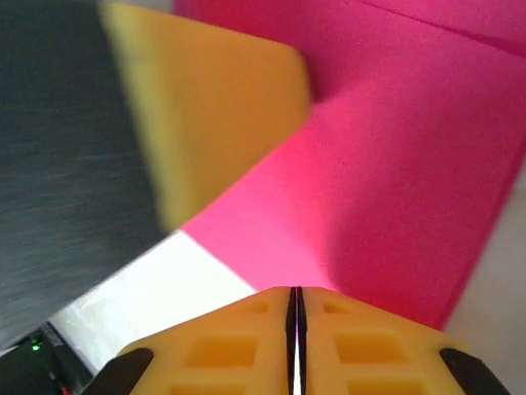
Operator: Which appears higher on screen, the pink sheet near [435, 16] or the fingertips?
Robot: the pink sheet near [435, 16]
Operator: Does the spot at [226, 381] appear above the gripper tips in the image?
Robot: no
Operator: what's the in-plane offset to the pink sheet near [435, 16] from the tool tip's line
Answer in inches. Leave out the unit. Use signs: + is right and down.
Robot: 0.9, -2.5
